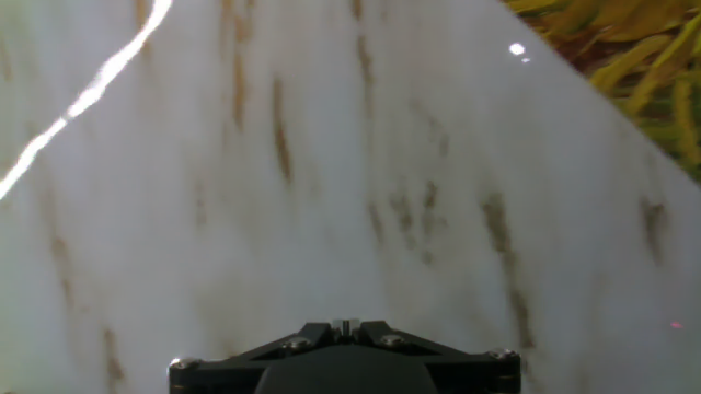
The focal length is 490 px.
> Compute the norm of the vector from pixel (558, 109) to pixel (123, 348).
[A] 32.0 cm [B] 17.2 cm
A
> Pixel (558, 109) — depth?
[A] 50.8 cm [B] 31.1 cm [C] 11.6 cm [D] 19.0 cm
B
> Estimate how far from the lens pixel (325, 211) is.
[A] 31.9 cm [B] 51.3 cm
A
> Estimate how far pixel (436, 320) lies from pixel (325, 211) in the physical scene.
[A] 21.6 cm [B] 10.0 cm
B
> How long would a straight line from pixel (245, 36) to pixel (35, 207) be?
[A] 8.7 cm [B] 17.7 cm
B
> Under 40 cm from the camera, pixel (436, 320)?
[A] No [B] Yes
B
